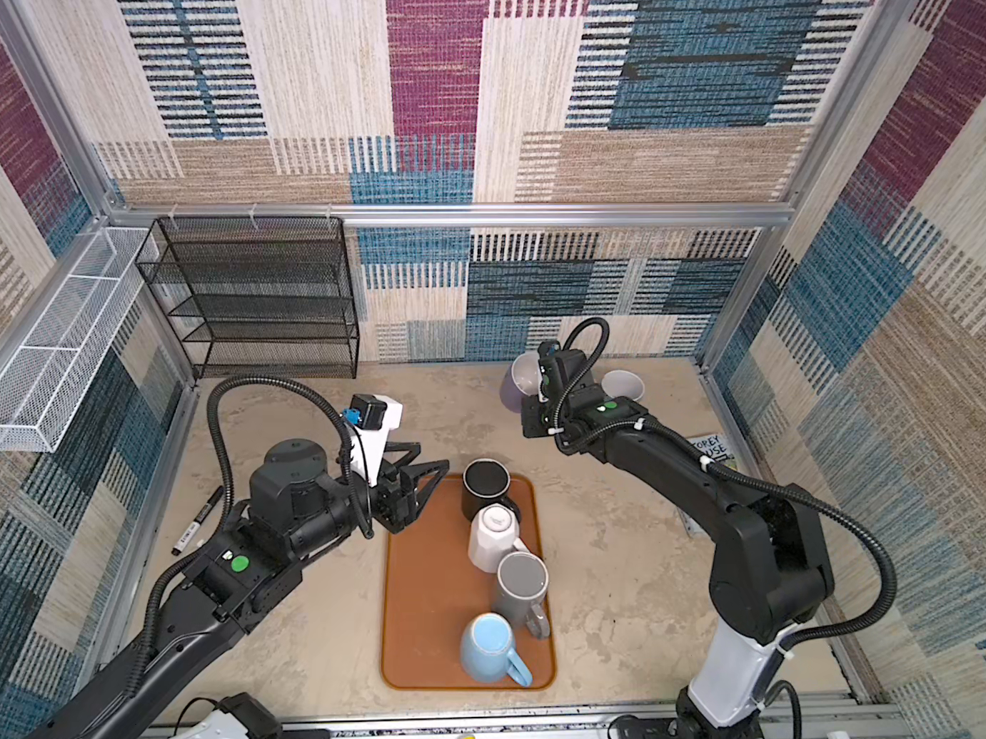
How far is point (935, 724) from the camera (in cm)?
72.9
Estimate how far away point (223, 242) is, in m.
1.022
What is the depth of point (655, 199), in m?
0.974
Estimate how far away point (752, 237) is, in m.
1.037
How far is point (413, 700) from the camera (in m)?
0.800
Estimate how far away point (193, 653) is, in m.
0.451
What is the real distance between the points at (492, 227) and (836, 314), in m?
0.591
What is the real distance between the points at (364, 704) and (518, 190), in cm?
87.9
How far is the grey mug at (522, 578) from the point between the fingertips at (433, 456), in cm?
26.7
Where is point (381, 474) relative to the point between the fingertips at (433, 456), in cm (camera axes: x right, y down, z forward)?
-5.6, 1.3, -7.7
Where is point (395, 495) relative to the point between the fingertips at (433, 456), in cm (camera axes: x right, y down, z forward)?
-3.9, 3.3, -9.4
